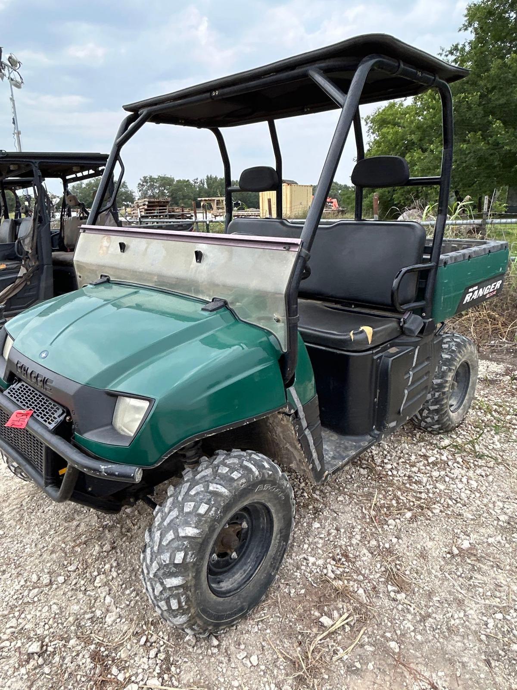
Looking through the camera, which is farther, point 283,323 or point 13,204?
point 13,204

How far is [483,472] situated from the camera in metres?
2.98

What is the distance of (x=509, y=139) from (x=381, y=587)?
58.9ft

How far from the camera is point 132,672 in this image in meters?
1.76

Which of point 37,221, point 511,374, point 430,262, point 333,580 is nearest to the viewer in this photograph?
point 333,580

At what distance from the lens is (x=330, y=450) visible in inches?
95.0

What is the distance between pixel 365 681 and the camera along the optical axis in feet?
5.68

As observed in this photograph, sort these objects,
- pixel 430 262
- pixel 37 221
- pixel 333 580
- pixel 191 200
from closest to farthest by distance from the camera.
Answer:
1. pixel 333 580
2. pixel 430 262
3. pixel 37 221
4. pixel 191 200

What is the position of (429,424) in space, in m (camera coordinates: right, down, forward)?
(1.14, 0.53, 3.26)

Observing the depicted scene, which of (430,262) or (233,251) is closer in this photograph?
(233,251)

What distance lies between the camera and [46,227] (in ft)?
19.2

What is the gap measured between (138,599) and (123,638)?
0.19 metres

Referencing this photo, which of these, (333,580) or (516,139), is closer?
(333,580)

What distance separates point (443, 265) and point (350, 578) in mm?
1698

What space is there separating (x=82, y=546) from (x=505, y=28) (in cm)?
2267

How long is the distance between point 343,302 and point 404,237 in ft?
1.74

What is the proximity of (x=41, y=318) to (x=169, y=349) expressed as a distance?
2.49 feet

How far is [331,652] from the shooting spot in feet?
6.02

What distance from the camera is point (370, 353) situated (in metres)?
2.39

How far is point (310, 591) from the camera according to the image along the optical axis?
2.11 metres

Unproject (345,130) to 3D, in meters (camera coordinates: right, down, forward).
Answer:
(0.33, -0.81, 1.87)

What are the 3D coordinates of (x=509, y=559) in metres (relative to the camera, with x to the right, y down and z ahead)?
(1.17, 1.00, 2.28)

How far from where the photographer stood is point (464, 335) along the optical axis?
202 inches
